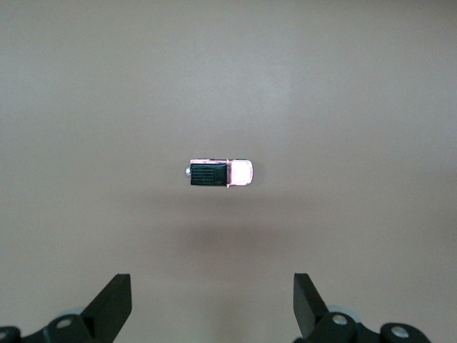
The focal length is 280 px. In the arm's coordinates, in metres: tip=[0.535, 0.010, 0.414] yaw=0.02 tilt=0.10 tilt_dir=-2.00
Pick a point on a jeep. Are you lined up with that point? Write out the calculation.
Jeep: pixel (222, 174)
Going straight down, the gripper lands at: (233, 171)
Gap right in the picture: about -0.022 m
Gap up in the picture: about -0.002 m
Picture right, in the arm's axes = (cos(yaw), sin(yaw)) = (cos(0.02), sin(0.02)) = (1.000, 0.020)
Picture up, in the arm's axes = (-sin(yaw), cos(yaw)) = (-0.020, 1.000)
Move = gap right * picture right + gap up * picture up = -0.022 * (1.000, 0.020) + (-0.002) * (-0.020, 1.000) = (-0.022, -0.002) m
New position = tip + move = (0.535, 0.010) + (-0.022, -0.002) = (0.513, 0.008) m
Distance to move = sqrt((-0.022)^2 + (-0.002)^2) = 0.022 m
Lined up (within 0.02 m)? 0.022 >= 0.02, so no
